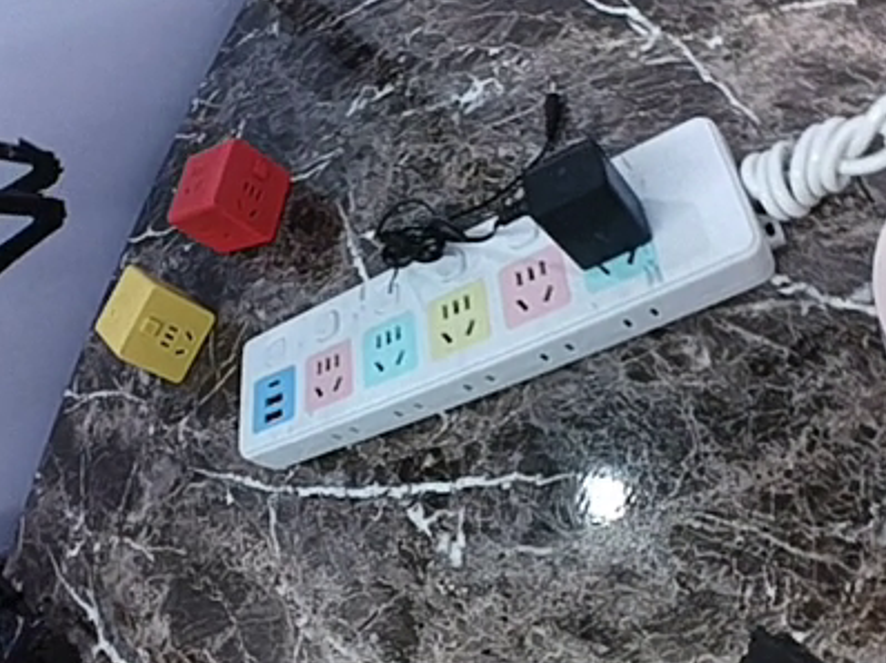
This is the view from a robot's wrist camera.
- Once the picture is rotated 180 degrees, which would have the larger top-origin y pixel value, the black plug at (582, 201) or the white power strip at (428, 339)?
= the black plug
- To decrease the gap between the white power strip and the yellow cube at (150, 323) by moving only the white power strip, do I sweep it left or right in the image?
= left
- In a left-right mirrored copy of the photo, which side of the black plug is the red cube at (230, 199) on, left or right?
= right
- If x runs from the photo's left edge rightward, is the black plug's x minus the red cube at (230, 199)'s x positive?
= yes
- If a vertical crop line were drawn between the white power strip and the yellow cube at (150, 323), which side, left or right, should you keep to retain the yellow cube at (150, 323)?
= left
